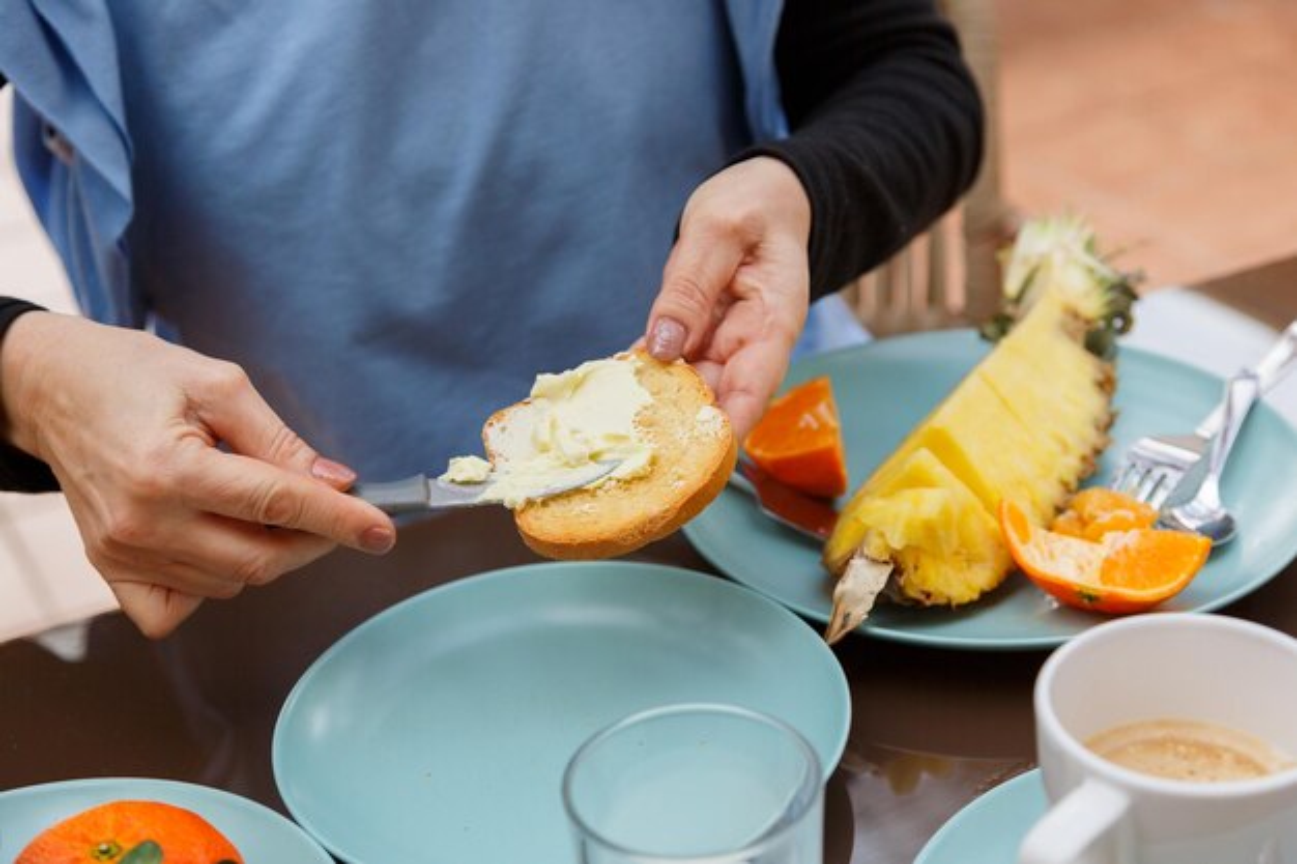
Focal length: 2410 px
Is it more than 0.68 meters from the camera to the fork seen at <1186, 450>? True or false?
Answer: true
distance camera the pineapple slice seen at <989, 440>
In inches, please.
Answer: Looks like 39.0 inches.
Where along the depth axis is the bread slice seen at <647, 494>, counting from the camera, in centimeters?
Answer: 91.5 centimeters.
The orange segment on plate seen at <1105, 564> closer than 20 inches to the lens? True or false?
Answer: false
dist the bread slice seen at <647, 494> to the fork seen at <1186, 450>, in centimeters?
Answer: Best guess: 23.9 centimeters.
